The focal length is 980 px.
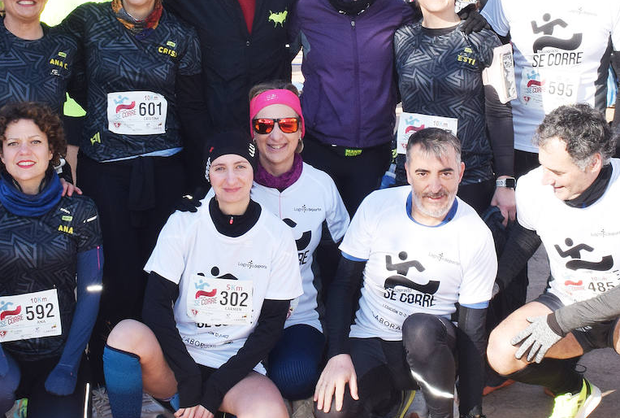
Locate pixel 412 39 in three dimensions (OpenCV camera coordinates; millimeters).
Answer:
(404, -670, 3906)

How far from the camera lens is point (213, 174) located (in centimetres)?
341

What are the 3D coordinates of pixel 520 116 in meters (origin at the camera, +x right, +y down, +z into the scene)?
(0.86, -0.38, 4.06)

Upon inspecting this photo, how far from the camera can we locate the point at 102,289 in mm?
3708

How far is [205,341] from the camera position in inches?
138

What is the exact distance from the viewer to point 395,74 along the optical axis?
13.2 feet

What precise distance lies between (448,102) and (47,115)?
1534 millimetres

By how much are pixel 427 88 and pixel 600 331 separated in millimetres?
1118

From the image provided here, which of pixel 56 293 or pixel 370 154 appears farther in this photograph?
pixel 370 154

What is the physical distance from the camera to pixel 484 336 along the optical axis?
138 inches

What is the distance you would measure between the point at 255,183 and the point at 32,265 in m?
0.91

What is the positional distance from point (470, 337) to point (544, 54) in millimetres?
1234

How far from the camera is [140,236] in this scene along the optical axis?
3.91m

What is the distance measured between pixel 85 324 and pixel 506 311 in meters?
1.81

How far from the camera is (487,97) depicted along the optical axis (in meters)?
3.97

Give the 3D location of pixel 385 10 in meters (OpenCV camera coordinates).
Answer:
(0.31, -0.80, 4.00)

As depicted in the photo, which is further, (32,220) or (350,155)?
(350,155)

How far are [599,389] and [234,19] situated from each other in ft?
6.88

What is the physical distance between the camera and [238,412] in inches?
134

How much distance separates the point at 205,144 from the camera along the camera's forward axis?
397 centimetres

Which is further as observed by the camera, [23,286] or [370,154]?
[370,154]
